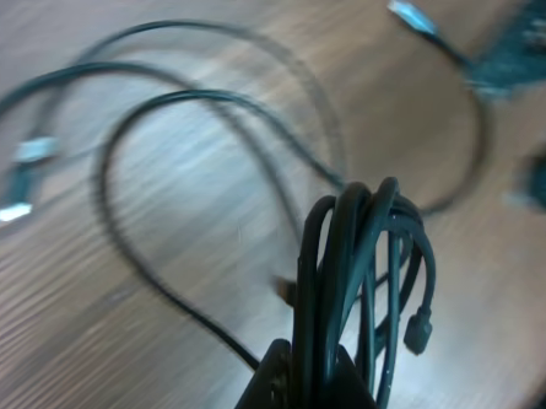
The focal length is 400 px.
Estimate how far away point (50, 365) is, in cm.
22.5
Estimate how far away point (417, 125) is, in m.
0.30
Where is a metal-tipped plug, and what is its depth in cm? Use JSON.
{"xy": [36, 149], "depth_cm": 22.1}
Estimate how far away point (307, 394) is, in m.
0.07
